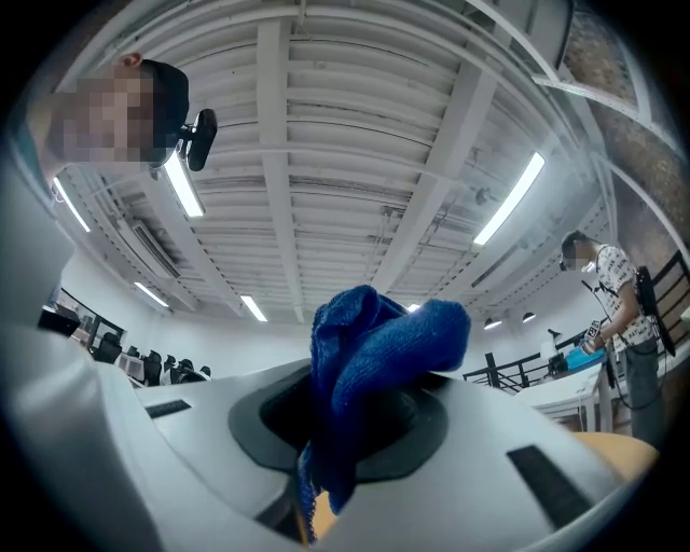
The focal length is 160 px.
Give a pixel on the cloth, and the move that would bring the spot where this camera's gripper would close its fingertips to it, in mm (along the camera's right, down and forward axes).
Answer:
[367, 372], offset (17, -8, -39)

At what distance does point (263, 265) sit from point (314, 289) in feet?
3.513

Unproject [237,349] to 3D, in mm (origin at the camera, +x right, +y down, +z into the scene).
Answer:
(-2451, 1737, 3170)

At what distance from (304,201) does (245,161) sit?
78.2 centimetres

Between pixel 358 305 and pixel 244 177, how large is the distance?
2100 millimetres

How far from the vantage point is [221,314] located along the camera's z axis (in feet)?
11.716

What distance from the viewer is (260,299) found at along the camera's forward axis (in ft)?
11.844

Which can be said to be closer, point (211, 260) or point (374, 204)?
point (374, 204)

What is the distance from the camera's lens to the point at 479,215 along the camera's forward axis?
1.815 meters

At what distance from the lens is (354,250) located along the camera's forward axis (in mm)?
2406

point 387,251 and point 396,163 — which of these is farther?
point 387,251

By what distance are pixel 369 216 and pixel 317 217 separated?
63.6 centimetres

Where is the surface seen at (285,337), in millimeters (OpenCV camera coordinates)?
(-1383, 1490, 3559)

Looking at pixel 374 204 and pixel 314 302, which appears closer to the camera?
pixel 374 204

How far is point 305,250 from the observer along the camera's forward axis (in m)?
2.368

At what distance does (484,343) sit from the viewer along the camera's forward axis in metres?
3.460

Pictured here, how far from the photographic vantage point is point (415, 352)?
65 millimetres

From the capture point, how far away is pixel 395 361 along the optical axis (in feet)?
0.218
